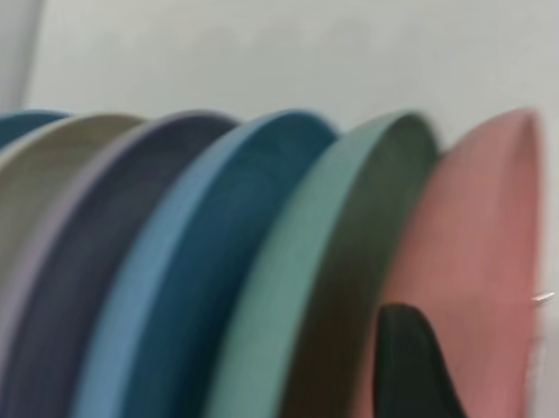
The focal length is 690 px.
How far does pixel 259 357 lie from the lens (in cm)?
15.7

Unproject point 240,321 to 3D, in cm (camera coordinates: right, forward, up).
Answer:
(-1.0, 16.9, -2.8)

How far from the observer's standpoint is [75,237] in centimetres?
19.7

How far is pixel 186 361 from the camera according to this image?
6.85 inches

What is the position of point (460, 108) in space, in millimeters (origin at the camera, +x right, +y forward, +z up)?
(90, 345, 50)

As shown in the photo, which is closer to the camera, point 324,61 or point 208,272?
point 208,272

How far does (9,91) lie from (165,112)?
0.438ft

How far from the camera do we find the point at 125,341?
0.534 feet

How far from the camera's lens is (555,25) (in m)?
0.335

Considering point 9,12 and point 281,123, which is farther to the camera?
point 9,12

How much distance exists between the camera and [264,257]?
17.7 cm

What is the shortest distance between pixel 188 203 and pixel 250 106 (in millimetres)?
210

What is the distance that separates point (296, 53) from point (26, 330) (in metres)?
0.244

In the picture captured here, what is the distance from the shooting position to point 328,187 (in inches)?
7.03

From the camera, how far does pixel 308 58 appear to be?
0.377m

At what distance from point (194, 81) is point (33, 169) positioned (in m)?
0.187

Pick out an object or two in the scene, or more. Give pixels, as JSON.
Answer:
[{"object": "green plate", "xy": [339, 291]}, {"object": "pink plate", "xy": [479, 257]}]

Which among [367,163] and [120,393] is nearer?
[120,393]
